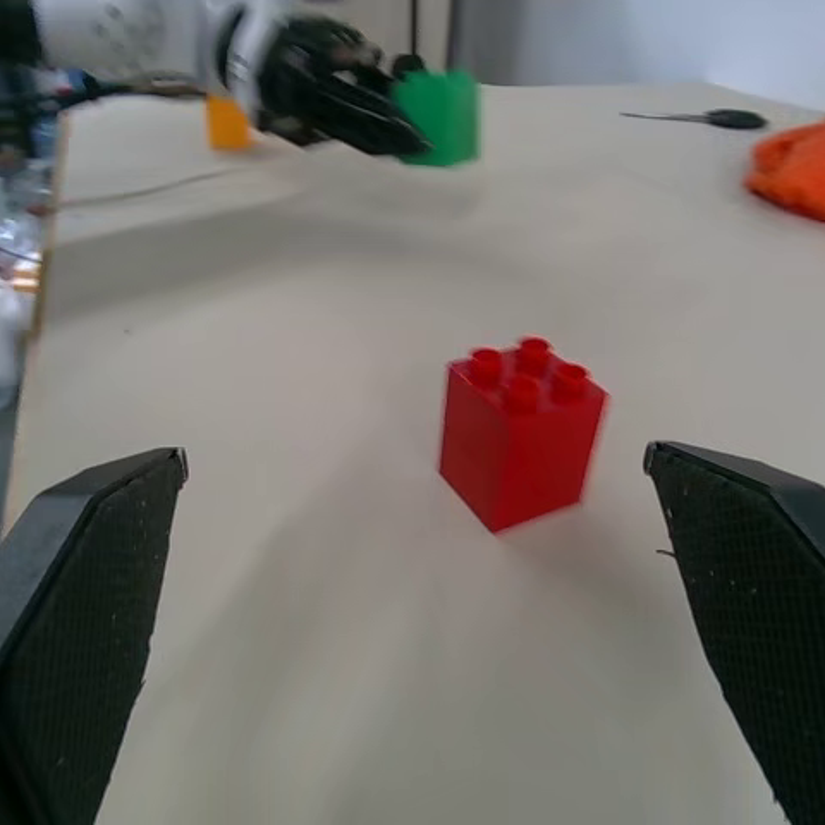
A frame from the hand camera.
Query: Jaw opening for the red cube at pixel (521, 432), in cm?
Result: roughly 4.1 centimeters
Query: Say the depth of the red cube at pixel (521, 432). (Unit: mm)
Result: roughly 163 millimeters
